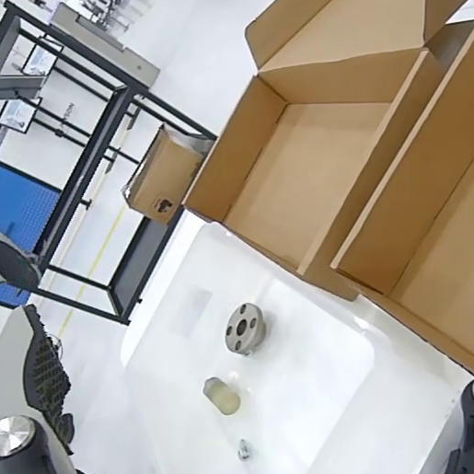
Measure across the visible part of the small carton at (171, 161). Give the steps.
Physical size: about 31.3 cm
Edges: (142, 215), (187, 133)
Size in pixels = sqrt((187 - 142)^2 + (215 - 133)^2) = 94 px
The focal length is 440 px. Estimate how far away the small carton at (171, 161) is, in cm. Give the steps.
Depth = focal length * physical size / size in pixels = 440 * 31.3 / 94 = 146.5 cm
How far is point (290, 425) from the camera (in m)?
0.399
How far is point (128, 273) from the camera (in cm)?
154.5
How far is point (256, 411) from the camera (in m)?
0.441
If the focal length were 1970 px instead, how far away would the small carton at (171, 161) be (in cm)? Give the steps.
Depth = focal length * physical size / size in pixels = 1970 * 31.3 / 94 = 656.0 cm
